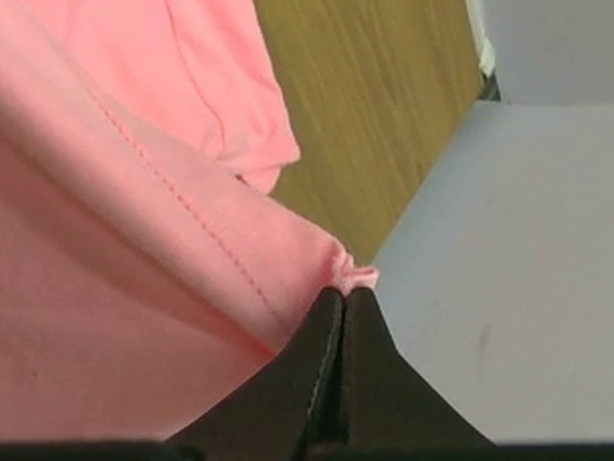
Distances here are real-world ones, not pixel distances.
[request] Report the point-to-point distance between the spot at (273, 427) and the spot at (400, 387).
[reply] 1.8 centimetres
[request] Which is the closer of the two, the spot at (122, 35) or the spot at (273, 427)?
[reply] The spot at (273, 427)
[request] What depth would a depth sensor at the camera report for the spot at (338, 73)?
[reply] 46.8 centimetres
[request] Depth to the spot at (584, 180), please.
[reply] 59.0 centimetres
